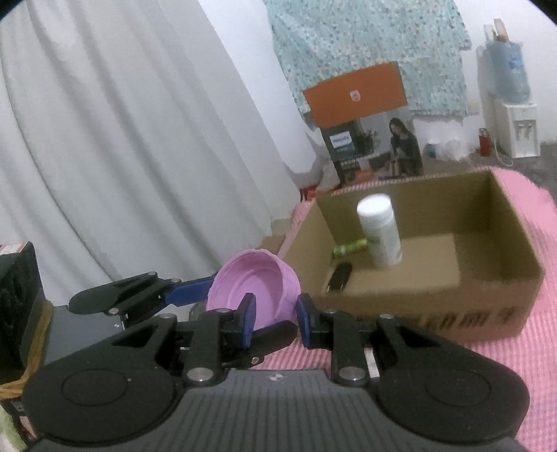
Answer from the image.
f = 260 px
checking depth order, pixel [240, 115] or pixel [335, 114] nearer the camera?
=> Pixel [335, 114]
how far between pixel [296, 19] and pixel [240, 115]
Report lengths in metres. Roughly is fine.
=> 0.9 m
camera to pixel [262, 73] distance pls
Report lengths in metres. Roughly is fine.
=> 1.4 m
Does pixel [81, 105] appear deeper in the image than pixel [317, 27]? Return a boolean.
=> False
